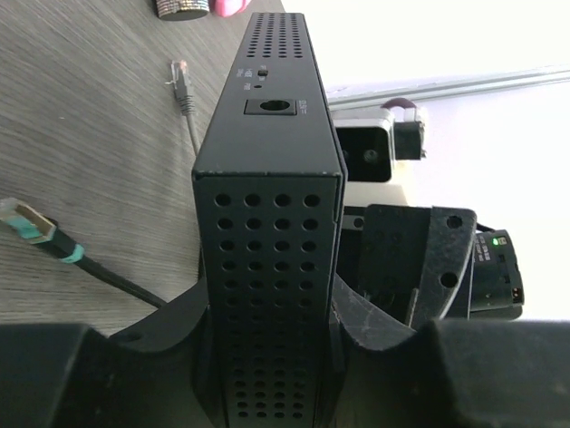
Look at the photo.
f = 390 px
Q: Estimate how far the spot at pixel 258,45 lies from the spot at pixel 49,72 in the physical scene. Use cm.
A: 13.6 cm.
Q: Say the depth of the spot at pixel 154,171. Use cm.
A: 28.7 cm.
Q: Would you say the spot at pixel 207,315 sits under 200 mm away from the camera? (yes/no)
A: Yes.
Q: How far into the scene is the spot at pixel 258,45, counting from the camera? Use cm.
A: 13.3 cm.
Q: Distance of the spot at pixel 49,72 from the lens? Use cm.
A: 20.2 cm.
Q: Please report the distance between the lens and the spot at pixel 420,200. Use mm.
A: 926 mm.
